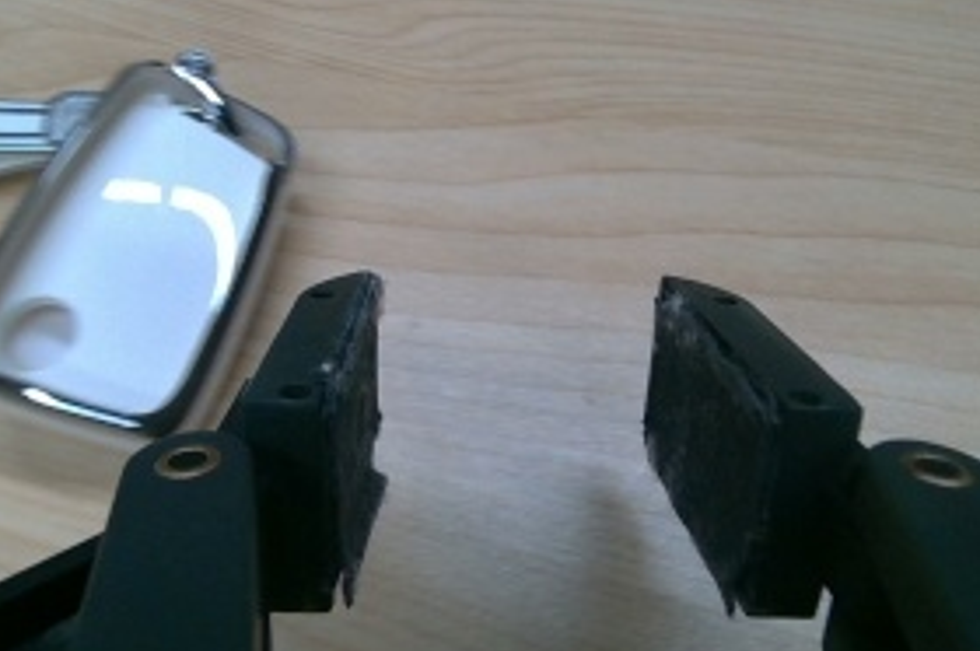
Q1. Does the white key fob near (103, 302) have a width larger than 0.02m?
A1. yes

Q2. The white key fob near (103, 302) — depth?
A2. 12.2cm, roughly.

